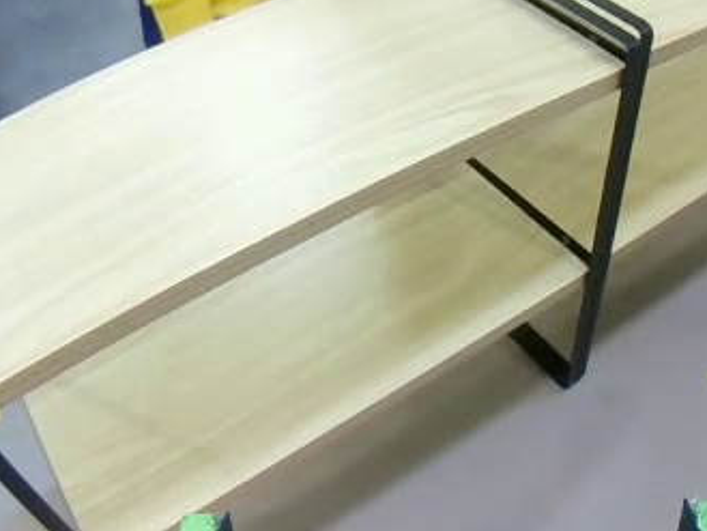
Question: the depth at the shelves at pixel <316, 140>? A rough figure will do.
Answer: I'd say 0.41 m.

Question: Please tell me the depth of the spot at <265, 276> as seen from the camera. A rough figure will do.
Answer: 0.59 m from the camera.

Question: depth from camera for the spot at <529, 259>
A rough figure will do.
Answer: About 0.57 m from the camera.

Question: Report the depth value at the spot at <179, 160>. A rough figure will do.
Answer: It's roughly 0.41 m from the lens.

Question: Would you say the spot at <52, 463> or the spot at <351, 233> is farther from the camera?
Answer: The spot at <351, 233> is further.

Question: How far does the camera sit from the spot at <74, 512>? A rough figure will do.
Answer: Approximately 0.47 m.

Question: I'd like the distance from the camera to the spot at <310, 142>. A rough figure will do.
Answer: About 0.41 m from the camera.

